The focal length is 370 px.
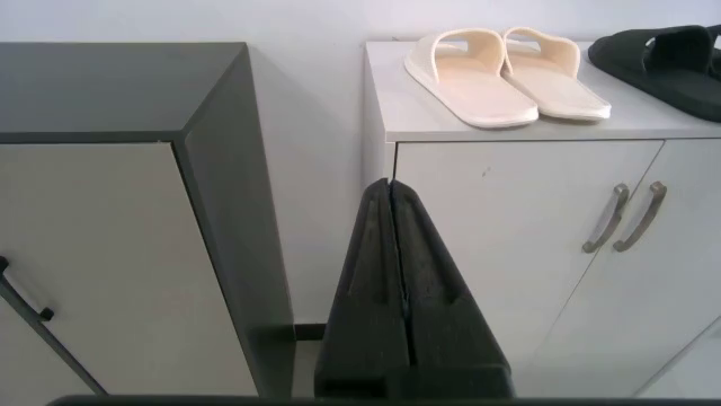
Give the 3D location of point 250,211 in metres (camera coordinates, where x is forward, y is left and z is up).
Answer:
(0.414, 0.123, -0.004)

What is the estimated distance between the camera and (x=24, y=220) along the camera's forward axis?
277mm

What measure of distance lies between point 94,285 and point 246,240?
13.9 cm

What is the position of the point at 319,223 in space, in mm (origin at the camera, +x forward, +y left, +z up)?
(567, 62, -24)

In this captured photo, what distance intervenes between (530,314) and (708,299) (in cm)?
19.3

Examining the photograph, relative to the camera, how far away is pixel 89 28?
38.6 cm

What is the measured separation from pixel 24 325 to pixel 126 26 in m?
0.32

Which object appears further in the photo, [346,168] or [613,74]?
[346,168]

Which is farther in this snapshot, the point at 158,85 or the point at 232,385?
the point at 232,385

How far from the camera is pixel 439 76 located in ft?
0.97

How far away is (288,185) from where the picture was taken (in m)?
0.52

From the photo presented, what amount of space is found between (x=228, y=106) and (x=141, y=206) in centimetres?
11.9

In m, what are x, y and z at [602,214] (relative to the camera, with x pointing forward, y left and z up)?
(0.303, -0.201, -0.005)

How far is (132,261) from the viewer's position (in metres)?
0.31

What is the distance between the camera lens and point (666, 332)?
1.413ft

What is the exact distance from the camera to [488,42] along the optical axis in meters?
0.30

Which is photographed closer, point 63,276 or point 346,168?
point 63,276

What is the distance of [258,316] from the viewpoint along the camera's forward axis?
450mm

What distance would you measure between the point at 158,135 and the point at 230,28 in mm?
205

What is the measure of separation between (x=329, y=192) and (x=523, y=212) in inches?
11.50

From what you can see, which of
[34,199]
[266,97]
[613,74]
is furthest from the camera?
[266,97]

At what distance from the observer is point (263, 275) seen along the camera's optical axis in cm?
46.8

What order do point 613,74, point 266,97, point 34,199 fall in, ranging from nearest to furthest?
point 34,199
point 613,74
point 266,97
